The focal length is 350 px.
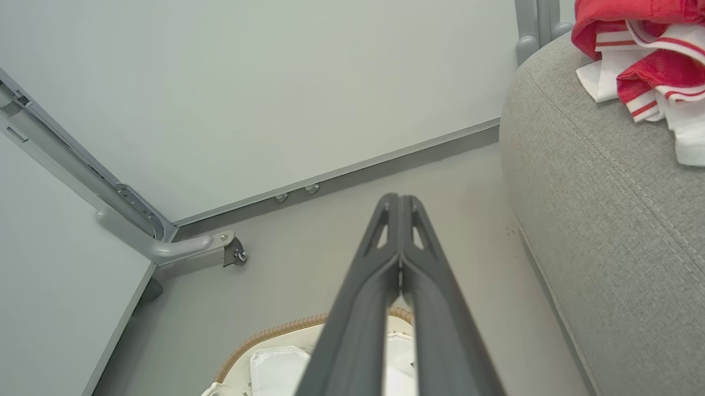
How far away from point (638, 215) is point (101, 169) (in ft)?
3.52

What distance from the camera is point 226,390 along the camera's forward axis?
0.48 meters

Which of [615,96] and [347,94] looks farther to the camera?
[347,94]

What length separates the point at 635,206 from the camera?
214 millimetres

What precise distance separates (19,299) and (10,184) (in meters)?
0.21

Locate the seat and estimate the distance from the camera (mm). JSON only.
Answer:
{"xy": [640, 260], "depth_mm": 203}

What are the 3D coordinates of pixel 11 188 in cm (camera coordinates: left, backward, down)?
(63.1, -67.3, -1.7)

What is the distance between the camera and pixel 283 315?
0.73m

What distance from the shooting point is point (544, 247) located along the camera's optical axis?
351 mm

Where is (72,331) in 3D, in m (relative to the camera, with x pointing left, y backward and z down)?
(0.540, -0.695, 0.258)

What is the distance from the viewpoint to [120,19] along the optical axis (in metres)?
0.66

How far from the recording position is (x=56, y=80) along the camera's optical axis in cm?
75.5

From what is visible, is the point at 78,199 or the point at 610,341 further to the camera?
the point at 78,199

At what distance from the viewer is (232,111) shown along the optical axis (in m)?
0.78

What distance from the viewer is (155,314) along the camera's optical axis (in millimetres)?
912

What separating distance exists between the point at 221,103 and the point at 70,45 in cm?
29.0

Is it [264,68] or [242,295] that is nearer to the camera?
[264,68]

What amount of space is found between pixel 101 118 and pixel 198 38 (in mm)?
323
